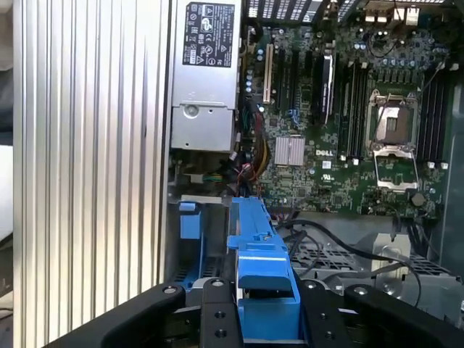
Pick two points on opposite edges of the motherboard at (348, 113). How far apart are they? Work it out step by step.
Real size ≈ 28.7 cm
Opposite edges: (345, 212), (352, 25)
Size in pixels = sqrt((352 - 345)^2 + (212 - 25)^2) = 187 px
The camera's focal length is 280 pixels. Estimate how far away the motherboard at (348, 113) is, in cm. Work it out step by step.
Depth = focal length * real size / size in pixels = 280 * 28.7 / 187 = 43.0 cm
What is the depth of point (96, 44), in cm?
45.6
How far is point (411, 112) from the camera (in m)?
0.432
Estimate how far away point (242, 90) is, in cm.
42.2
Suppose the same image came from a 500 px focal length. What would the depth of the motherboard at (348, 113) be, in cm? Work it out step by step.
Depth = focal length * real size / size in pixels = 500 * 28.7 / 187 = 76.7 cm
